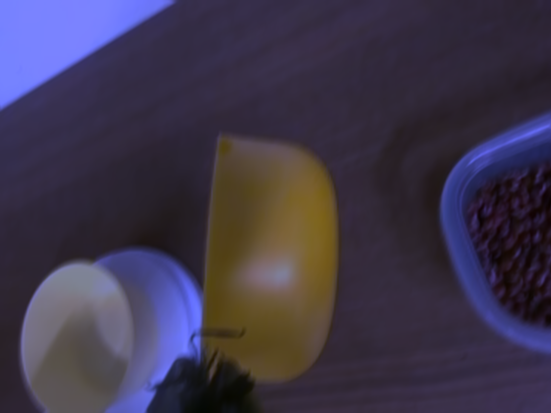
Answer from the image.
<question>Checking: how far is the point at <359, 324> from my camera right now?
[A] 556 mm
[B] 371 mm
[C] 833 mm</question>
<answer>B</answer>
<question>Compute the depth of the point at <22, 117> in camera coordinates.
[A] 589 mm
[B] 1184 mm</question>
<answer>A</answer>
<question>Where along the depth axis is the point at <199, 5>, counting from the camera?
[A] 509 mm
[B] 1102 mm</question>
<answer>A</answer>
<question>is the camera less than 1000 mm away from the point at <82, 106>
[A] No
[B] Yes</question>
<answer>B</answer>
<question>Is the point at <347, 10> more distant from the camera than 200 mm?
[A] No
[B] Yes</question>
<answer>B</answer>
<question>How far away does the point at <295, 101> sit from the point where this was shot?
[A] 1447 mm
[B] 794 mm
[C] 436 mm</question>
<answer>C</answer>
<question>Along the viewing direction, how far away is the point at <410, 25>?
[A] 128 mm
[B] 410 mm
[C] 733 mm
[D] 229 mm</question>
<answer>B</answer>
